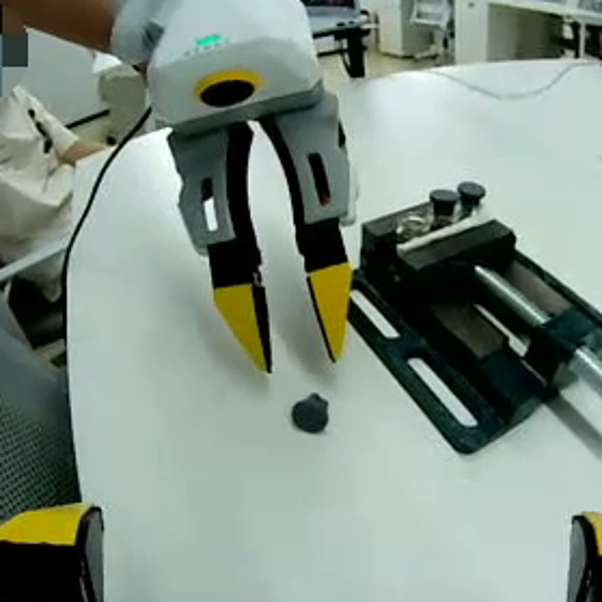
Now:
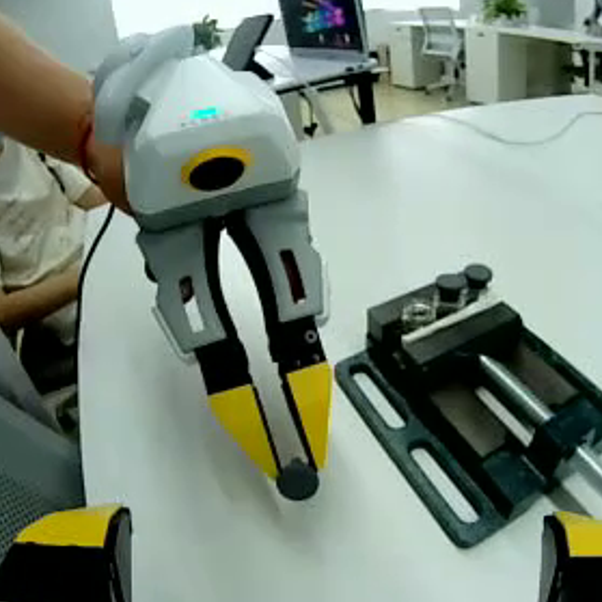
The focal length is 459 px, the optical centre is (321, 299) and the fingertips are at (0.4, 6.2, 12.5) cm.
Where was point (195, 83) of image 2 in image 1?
[212, 2]
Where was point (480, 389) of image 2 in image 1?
[474, 304]
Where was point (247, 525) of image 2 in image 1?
[244, 427]
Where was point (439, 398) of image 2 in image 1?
[434, 307]
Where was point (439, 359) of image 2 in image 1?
[434, 266]
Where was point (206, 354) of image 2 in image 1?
[216, 252]
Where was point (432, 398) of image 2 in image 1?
[427, 306]
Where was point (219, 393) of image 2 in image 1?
[224, 289]
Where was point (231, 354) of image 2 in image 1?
[242, 253]
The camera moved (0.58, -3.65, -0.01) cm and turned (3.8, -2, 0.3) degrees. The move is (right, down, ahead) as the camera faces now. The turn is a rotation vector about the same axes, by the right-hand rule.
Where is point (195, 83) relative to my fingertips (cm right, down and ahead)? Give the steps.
In image 1: (212, 2)
Lens distortion: too large to triangulate
Depth by eye ≈ 16.3 cm
Right of the camera ≈ -5.0 cm
Down from the camera ≈ -8.6 cm
From the fingertips = (right, down, depth) - fingertips = (-5.0, -8.6, 16.3) - (0.4, 6.2, 12.5) = (-5.4, -14.8, 3.8) cm
If I closed now, would that point be between the fingertips? no
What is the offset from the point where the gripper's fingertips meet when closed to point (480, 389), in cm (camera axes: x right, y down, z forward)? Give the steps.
In image 1: (474, 304)
Lens distortion: too large to triangulate
Depth by eye ≈ 25.5 cm
Right of the camera ≈ 9.3 cm
Down from the camera ≈ 5.3 cm
From the fingertips = (right, down, depth) - fingertips = (9.3, 5.3, 25.5) - (0.4, 6.2, 12.5) = (8.9, -0.9, 13.0) cm
If I closed now, would that point be between the fingertips? no
